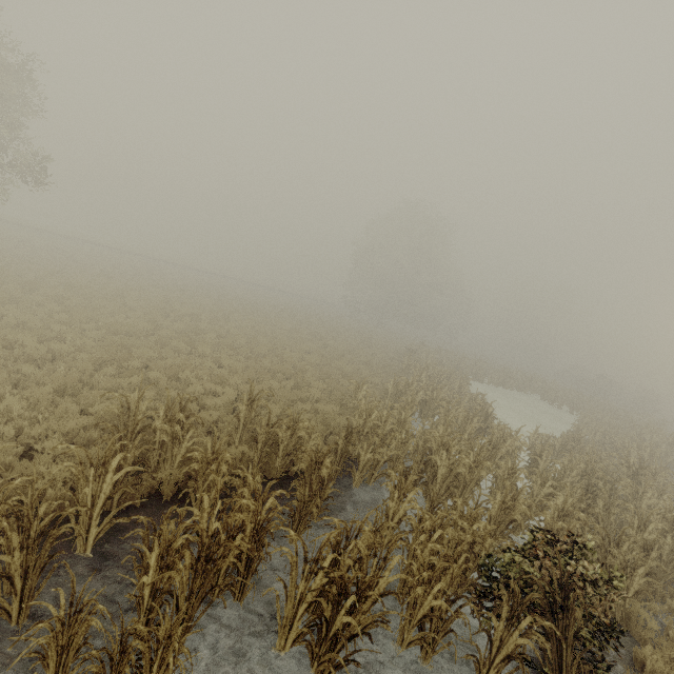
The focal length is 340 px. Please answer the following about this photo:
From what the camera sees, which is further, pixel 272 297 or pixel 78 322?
pixel 272 297

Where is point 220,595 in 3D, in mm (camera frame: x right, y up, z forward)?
(-1584, -3518, 4586)

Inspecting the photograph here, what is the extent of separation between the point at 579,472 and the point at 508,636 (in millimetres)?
8678

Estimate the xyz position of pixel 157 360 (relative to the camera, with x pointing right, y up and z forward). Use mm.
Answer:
(-6552, -865, 12297)

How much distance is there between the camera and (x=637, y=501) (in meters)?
10.2

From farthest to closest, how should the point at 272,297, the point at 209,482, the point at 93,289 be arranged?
1. the point at 272,297
2. the point at 93,289
3. the point at 209,482

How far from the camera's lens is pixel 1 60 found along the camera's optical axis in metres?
16.5

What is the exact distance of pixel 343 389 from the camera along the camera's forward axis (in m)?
15.0

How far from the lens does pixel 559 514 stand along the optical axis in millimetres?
7887

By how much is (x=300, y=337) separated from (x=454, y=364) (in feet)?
48.8

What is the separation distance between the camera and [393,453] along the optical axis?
28.9 ft

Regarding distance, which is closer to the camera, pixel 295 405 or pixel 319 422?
pixel 319 422

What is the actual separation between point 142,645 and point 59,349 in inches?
387

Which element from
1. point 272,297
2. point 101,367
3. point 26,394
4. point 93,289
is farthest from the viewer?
point 272,297

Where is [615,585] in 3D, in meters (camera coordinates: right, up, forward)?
(4.16, -3.70, 5.03)

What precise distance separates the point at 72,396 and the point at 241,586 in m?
6.95

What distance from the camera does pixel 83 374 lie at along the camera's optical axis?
32.4 ft

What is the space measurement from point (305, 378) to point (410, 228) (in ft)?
108

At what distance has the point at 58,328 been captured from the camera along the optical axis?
1179cm

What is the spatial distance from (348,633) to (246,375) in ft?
31.1

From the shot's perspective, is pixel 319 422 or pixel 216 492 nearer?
pixel 216 492
